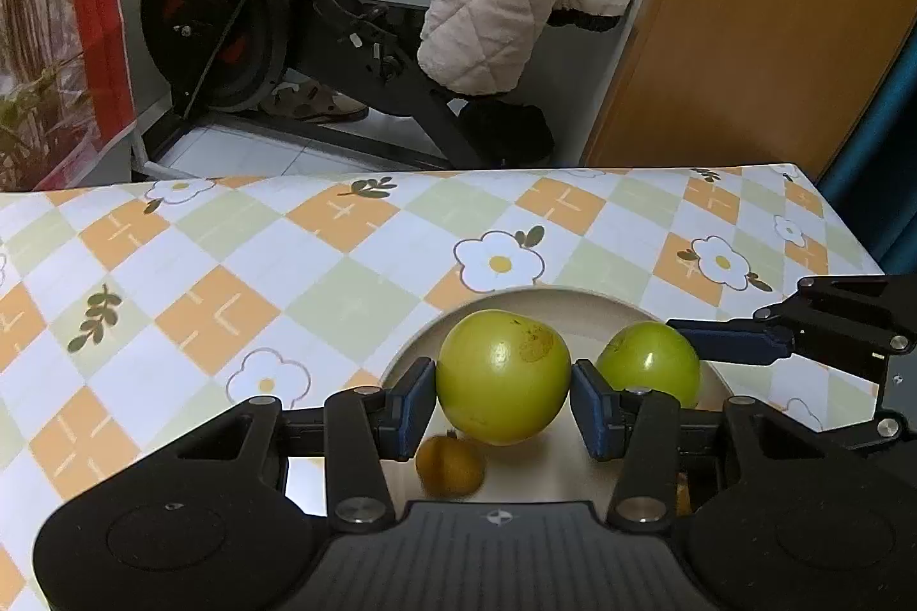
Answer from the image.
Q: If the yellowish-green fruit at x=502, y=364 were turned to face away from the exercise bike at x=225, y=27, which way would it face in the image, left or right?
A: Right.
Q: With x counting up from the image's left edge, would assigning the exercise bike at x=225, y=27's x to the yellowish-green fruit at x=502, y=364 by mistake give an x that is too small or too large?
A: Too small.
Q: In a NumPy image array indexed as img[row, col] with row 0 at the top, is the row index of the yellowish-green fruit at x=502, y=364 smaller than that of the exercise bike at x=225, y=27?
A: No.
Q: Scrolling through this picture from its upper end, which of the exercise bike at x=225, y=27 or the yellowish-green fruit at x=502, y=364 do you come across first?
A: The exercise bike.
